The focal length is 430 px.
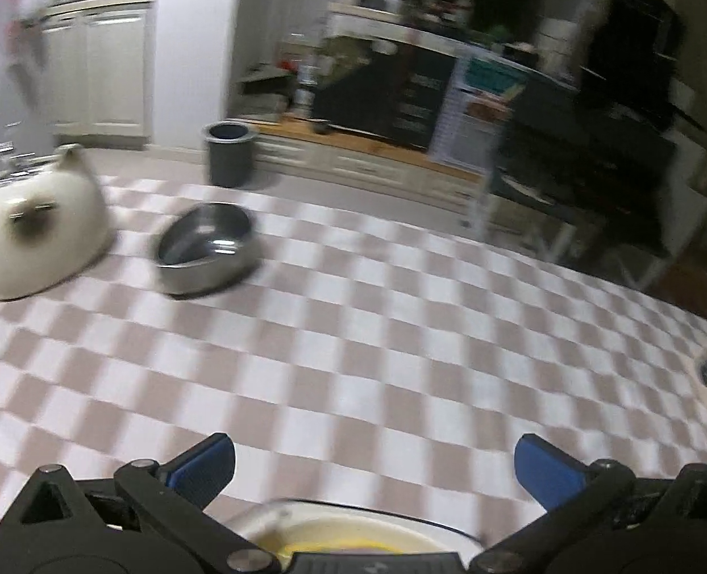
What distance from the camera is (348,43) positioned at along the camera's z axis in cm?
164.9

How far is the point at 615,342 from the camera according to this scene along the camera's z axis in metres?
0.422

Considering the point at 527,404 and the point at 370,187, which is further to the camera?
the point at 370,187

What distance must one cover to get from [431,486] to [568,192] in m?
1.506

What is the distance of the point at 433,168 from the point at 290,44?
3.265 feet

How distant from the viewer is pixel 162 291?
353mm

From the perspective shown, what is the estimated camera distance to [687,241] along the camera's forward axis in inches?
71.02

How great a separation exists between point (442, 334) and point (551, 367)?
116mm

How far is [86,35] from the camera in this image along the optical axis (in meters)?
1.526

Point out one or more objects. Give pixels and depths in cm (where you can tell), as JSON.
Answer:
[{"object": "dark bin", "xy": [229, 150], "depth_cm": 174.3}, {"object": "glass dish", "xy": [353, 527]}, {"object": "white bear-shaped container", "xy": [33, 242], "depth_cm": 29.4}, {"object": "steel bowl", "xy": [204, 249]}]

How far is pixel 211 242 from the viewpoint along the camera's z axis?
1.316 ft

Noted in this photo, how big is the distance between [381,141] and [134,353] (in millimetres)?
1775

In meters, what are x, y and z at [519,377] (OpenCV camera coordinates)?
(0.150, 0.079, 0.358)

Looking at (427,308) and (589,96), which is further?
(589,96)

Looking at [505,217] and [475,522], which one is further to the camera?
[505,217]

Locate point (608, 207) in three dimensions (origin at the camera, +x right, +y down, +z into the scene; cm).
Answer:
(100.1, -34.7, 145.7)

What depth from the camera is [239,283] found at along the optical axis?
378 millimetres

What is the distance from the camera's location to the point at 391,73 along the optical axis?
5.544ft
